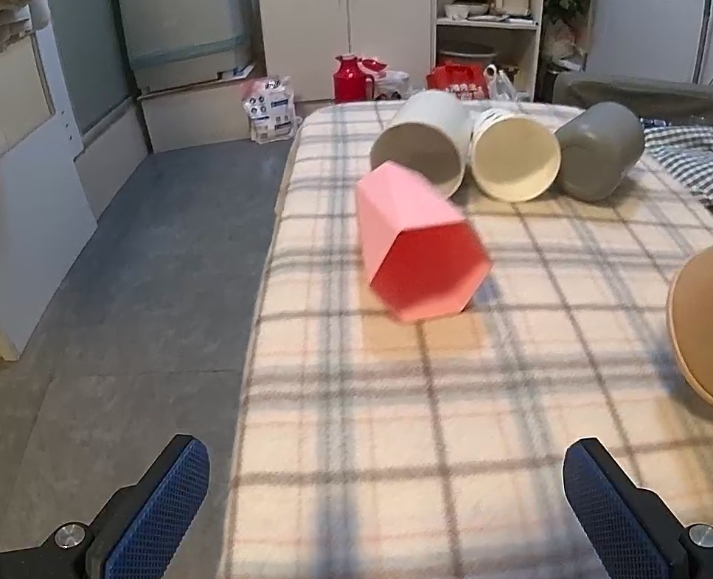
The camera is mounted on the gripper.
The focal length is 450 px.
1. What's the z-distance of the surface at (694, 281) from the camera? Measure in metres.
0.160 m
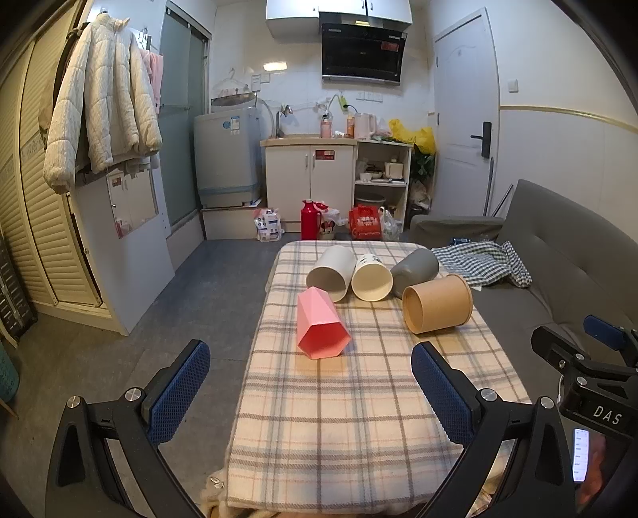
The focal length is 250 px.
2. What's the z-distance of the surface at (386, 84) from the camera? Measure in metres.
1.709 m
